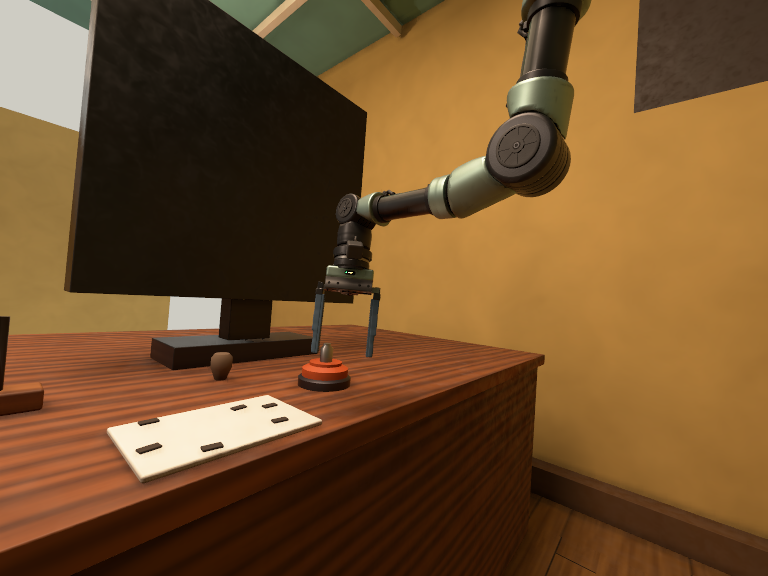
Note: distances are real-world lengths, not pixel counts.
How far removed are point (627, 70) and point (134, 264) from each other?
213.5cm

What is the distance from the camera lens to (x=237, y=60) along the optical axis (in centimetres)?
81.9

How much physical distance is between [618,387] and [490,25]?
7.179 ft

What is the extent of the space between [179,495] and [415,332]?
77.02 inches

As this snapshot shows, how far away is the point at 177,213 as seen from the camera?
0.730 meters

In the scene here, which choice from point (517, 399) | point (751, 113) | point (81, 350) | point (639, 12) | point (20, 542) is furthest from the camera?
point (639, 12)

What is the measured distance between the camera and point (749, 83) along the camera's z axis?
128.9cm

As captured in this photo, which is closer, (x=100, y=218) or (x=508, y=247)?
(x=100, y=218)

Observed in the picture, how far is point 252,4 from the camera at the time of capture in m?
2.383

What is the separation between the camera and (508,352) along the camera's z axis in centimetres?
133.8

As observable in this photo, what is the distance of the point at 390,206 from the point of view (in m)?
0.519

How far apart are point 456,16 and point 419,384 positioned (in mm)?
2525

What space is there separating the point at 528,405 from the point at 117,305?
6201 millimetres

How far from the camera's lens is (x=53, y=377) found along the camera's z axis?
60.5cm

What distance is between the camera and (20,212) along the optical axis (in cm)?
435.1

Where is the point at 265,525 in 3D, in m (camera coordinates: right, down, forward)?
(-0.147, 0.295, 0.404)

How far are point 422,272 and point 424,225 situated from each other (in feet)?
1.063

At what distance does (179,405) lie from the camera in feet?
1.680

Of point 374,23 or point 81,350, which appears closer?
point 81,350

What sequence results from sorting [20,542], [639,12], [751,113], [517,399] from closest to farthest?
[20,542]
[517,399]
[751,113]
[639,12]

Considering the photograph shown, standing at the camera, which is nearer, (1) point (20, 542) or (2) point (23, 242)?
(1) point (20, 542)

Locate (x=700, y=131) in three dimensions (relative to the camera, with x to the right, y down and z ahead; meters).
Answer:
(1.336, -0.661, 1.371)

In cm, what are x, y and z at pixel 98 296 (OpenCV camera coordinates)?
(-438.9, 13.1, 499.4)
